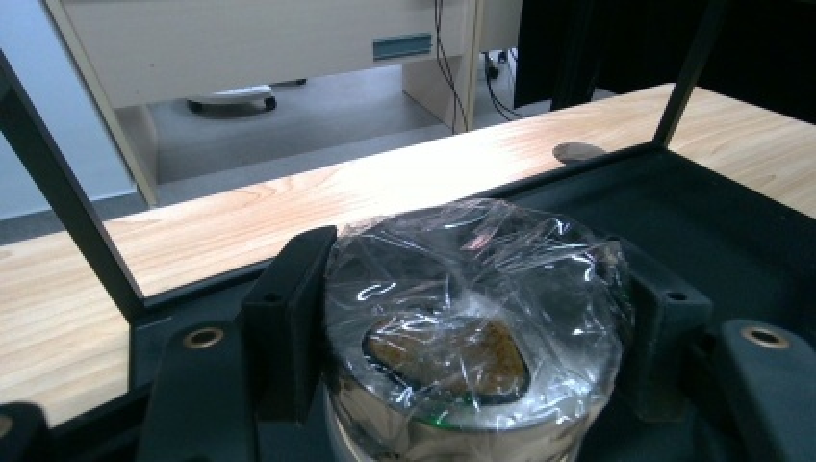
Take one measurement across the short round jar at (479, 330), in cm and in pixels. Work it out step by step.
Real size ≈ 5.4 cm
Edge pixels: (326, 330), (624, 330)
Size in the image = 624 - 326 = 298 px
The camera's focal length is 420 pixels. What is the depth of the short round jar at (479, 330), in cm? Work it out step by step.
Depth = focal length · real size / size in the image = 420 · 5.4 / 298 = 7.6 cm
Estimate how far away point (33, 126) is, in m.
0.172
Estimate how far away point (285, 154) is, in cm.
170.2
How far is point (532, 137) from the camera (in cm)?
39.4
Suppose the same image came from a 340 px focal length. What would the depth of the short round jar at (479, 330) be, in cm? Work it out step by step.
Depth = focal length · real size / size in the image = 340 · 5.4 / 298 = 6.2 cm
